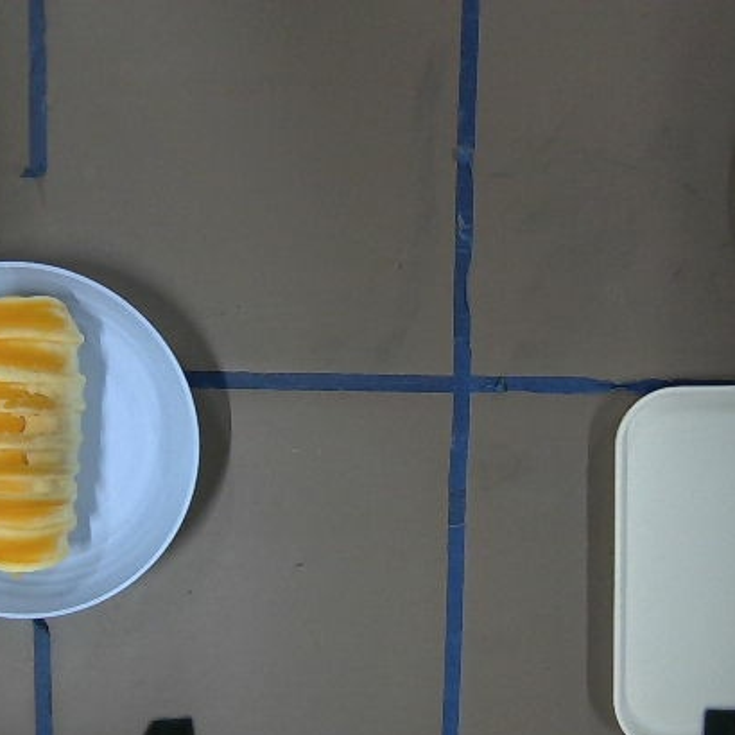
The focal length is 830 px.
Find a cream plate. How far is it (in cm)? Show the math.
Position in the image: (140, 425)
Edge pixels: (18, 262), (18, 617)
Apparent size = 617 - 262 = 355 px
Physical size ≈ 20.2 cm
Distance from the camera = focal length × physical size / apparent size = 830 × 20.2 / 355 = 47.2 cm
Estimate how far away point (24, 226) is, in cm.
48.0
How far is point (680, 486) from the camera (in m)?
0.49
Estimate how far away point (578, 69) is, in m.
0.47
